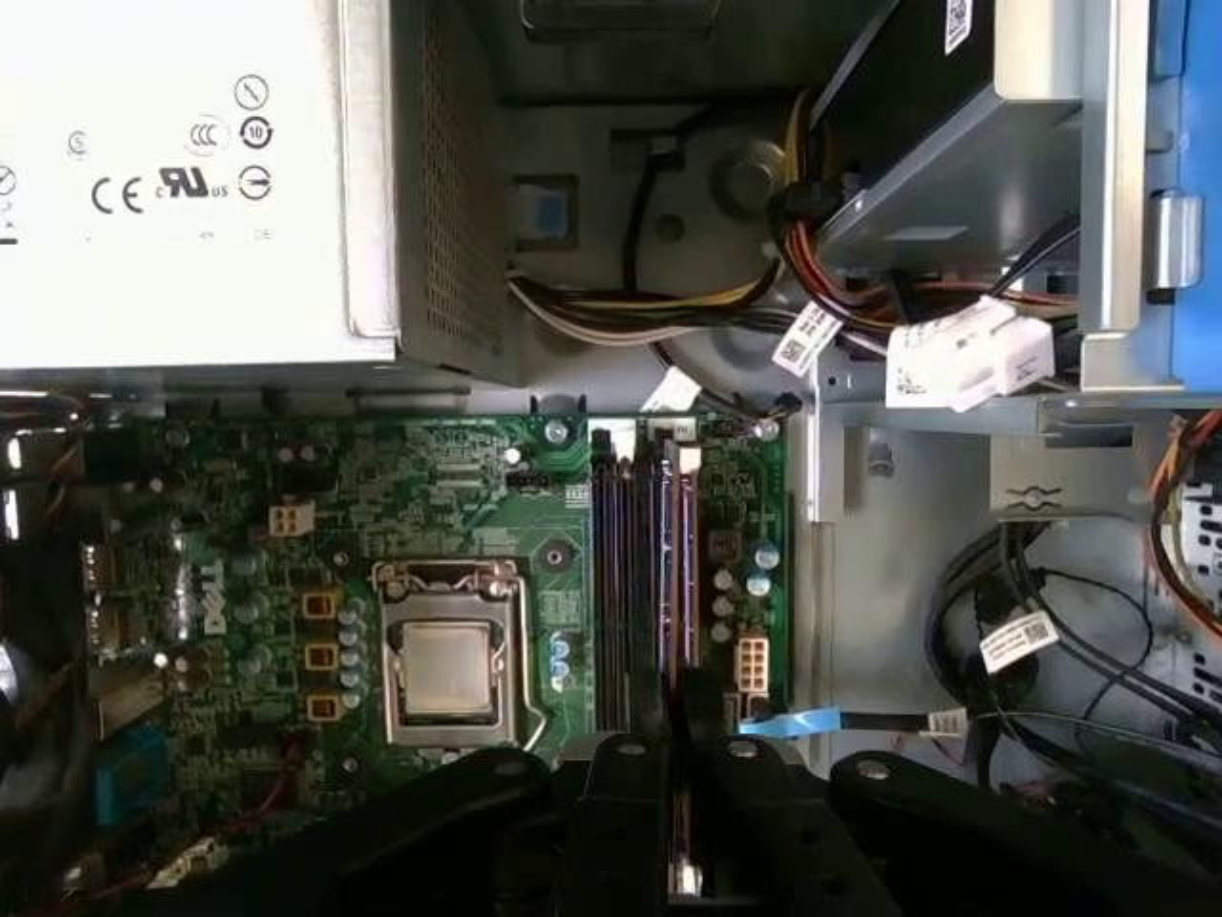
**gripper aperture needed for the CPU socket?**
Best guess: 5.0 centimetres.

